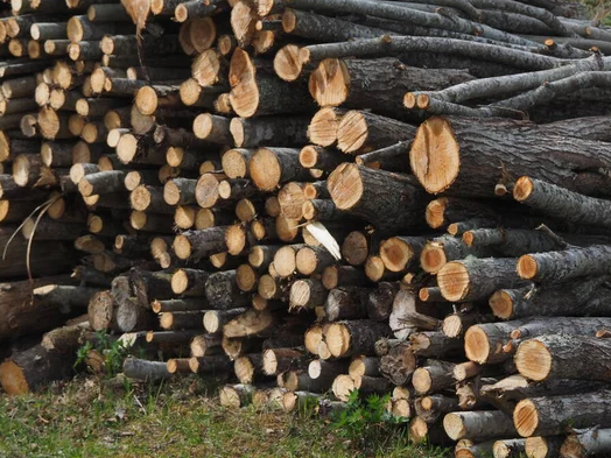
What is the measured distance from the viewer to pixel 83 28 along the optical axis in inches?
568

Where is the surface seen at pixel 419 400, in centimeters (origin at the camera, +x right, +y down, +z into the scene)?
(61, 92, 1134)

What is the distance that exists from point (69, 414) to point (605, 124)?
3.86 metres

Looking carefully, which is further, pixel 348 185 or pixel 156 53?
pixel 156 53

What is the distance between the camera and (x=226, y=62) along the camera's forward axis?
13.1 metres

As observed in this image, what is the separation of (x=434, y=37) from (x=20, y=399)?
3.65 metres

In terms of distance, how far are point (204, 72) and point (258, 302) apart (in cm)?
148

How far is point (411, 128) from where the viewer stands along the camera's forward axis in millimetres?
12096

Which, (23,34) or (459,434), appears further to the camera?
(23,34)

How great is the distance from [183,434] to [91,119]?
10.8 ft

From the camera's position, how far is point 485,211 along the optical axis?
11797 mm

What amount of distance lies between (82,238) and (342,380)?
416 centimetres

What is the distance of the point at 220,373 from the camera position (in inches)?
556

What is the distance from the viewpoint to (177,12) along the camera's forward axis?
1282cm

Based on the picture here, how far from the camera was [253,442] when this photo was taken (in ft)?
39.4

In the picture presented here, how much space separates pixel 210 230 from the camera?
13297 millimetres

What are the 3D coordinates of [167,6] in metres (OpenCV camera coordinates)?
(-0.86, -1.38, 13.05)

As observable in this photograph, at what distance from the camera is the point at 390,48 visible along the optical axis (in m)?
12.8

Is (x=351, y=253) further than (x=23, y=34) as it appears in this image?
No

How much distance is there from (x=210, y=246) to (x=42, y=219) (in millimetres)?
2886

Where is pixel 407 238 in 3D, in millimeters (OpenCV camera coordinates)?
(566, 52, 11664)
